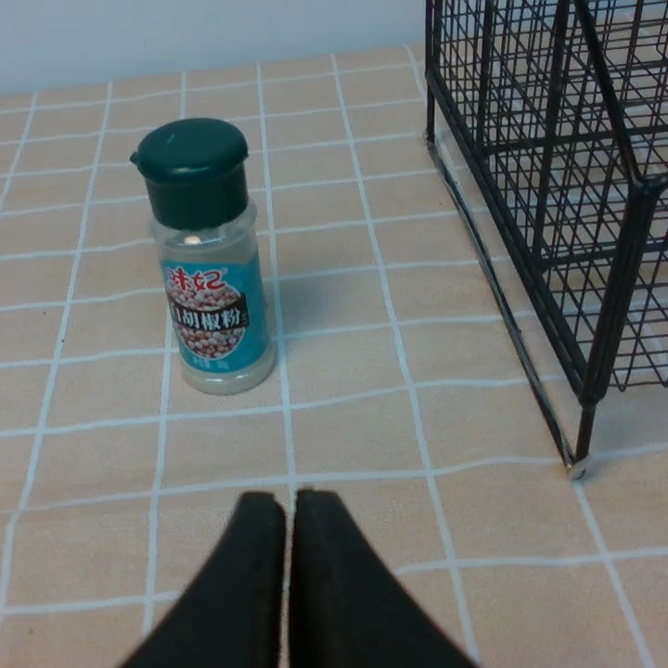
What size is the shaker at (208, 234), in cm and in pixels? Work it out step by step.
Physical size ≈ 10.7 cm
Opposite edges: (180, 119), (247, 390)
Size in pixels = √((247 − 180)² + (390 − 119)²) = 279 px
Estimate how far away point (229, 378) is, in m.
0.327
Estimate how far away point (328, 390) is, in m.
0.326
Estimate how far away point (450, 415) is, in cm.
31.0
